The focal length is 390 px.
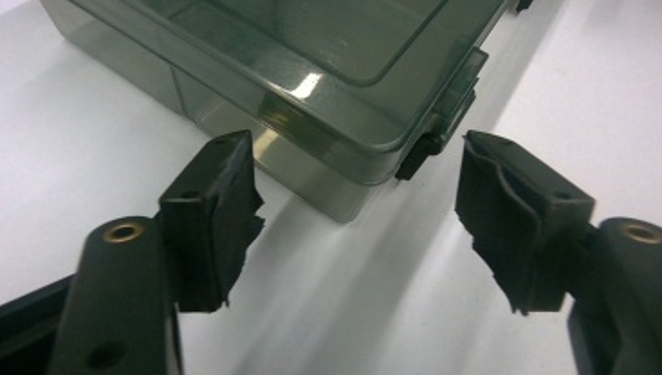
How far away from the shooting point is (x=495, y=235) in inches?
3.08

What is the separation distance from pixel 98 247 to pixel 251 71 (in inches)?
1.90

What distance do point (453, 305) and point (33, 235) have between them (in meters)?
0.120

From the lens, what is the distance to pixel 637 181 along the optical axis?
0.145 m

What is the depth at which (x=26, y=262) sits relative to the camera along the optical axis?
0.105 metres

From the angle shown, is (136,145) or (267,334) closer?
(267,334)

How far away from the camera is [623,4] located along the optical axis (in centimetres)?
20.3

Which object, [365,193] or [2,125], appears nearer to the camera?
[365,193]

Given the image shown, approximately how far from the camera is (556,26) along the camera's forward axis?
7.33 inches

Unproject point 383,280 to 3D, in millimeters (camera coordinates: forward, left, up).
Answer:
(115, -15, -27)

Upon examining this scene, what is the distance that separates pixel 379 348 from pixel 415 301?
0.017 metres

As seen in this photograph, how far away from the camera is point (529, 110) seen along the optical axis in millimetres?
156

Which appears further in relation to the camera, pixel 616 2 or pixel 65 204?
pixel 616 2

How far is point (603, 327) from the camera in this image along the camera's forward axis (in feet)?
0.186

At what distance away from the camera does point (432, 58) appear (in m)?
0.098

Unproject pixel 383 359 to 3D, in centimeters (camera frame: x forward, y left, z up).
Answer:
(10.4, -1.4, -4.6)

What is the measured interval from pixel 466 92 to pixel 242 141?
61mm

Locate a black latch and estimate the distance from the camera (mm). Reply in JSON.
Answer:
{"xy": [437, 130], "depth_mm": 107}
